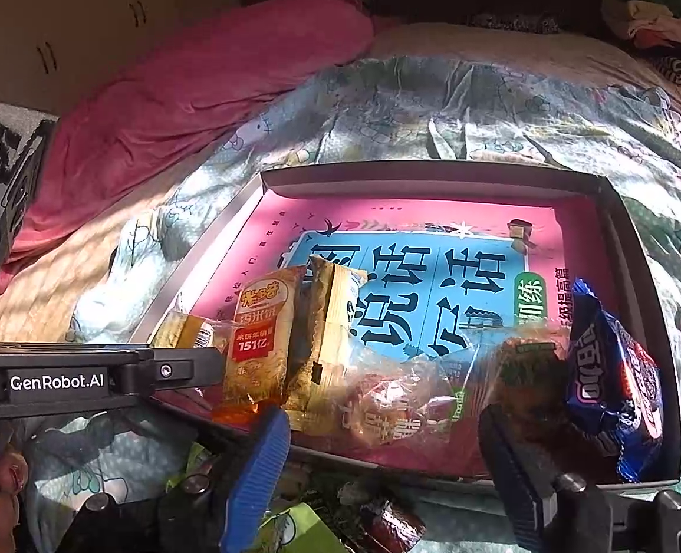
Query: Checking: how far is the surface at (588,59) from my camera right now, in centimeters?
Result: 68.5 cm
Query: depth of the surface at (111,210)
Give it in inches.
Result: 19.8 in
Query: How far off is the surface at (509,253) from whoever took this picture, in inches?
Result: 8.6 in
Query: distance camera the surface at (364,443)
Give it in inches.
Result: 5.2 in
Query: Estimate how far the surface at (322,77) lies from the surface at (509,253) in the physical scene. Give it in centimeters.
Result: 52.7 cm
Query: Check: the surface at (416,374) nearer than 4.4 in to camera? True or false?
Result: false
